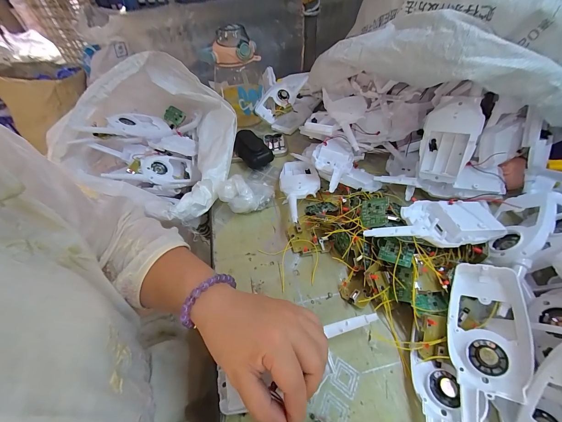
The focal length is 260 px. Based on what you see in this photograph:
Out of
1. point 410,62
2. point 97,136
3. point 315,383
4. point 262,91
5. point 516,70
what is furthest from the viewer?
point 262,91

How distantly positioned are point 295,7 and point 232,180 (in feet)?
2.707

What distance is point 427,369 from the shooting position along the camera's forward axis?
0.244 meters

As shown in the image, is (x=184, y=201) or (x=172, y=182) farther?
(x=172, y=182)

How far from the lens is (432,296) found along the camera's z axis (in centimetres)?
27.5

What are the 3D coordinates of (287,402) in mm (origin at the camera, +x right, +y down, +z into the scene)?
(5, 140, 188)

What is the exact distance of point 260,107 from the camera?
0.569 meters

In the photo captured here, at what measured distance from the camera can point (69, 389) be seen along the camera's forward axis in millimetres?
167

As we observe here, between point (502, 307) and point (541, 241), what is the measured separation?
0.272 ft

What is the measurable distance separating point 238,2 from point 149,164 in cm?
77.3

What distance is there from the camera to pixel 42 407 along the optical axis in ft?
0.498

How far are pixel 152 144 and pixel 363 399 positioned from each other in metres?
0.503

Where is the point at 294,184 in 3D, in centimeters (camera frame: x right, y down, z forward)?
(2.1, -4.1, 39.8)

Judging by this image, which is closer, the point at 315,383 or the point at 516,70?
the point at 315,383

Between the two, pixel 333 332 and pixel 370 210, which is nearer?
pixel 333 332

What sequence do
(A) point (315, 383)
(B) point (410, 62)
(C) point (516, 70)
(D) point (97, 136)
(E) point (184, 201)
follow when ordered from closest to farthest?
(A) point (315, 383), (C) point (516, 70), (B) point (410, 62), (E) point (184, 201), (D) point (97, 136)

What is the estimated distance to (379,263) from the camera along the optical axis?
11.81 inches

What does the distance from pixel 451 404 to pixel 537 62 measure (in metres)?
0.335

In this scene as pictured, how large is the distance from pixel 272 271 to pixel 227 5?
0.971 m

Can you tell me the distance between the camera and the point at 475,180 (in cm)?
35.7

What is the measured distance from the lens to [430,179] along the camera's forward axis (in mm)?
374

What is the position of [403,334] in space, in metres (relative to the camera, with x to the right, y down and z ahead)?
(0.132, 0.132, 0.275)

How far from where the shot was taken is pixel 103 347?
200mm
